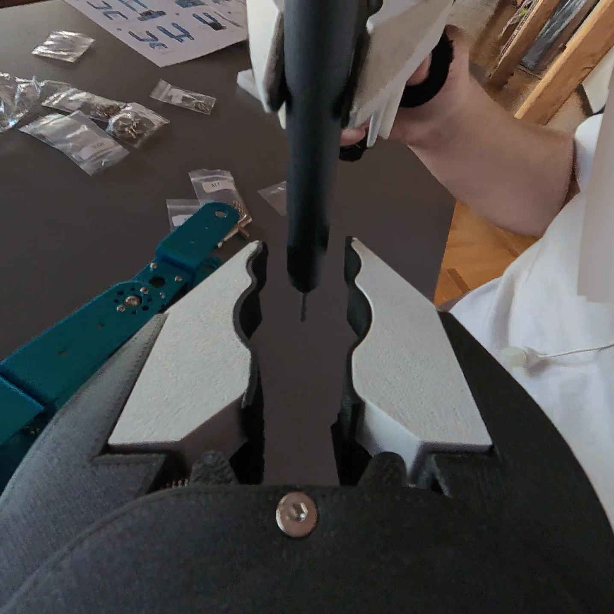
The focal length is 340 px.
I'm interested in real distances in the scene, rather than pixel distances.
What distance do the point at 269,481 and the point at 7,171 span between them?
11.94 inches

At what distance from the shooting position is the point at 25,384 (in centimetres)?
13.1

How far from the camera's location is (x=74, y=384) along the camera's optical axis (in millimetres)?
137

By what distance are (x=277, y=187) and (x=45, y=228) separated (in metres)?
0.196

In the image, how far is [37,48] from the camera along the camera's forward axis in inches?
13.84

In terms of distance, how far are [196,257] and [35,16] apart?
1.507 ft

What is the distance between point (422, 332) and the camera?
8.8cm

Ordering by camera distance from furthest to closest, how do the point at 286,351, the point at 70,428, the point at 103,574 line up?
the point at 286,351 → the point at 70,428 → the point at 103,574

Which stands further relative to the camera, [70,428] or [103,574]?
[70,428]

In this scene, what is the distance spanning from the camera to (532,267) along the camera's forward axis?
243 millimetres

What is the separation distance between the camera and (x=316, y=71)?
0.078 metres

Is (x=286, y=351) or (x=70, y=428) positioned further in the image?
(x=286, y=351)

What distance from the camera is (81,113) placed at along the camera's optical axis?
11.78 inches

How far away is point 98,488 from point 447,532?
0.055 metres

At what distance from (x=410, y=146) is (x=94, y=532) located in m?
0.309

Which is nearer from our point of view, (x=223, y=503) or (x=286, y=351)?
(x=223, y=503)

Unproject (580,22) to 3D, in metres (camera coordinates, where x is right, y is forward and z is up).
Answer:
(3.173, 3.664, 3.303)

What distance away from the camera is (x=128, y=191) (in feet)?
0.937

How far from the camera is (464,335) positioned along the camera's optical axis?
3.44 inches

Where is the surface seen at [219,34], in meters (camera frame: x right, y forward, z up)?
(-0.127, 0.465, 0.399)

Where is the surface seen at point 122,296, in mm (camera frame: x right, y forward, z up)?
(-88, 165, 6)

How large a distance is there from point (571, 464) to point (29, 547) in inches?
3.43

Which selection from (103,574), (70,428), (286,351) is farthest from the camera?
(286,351)
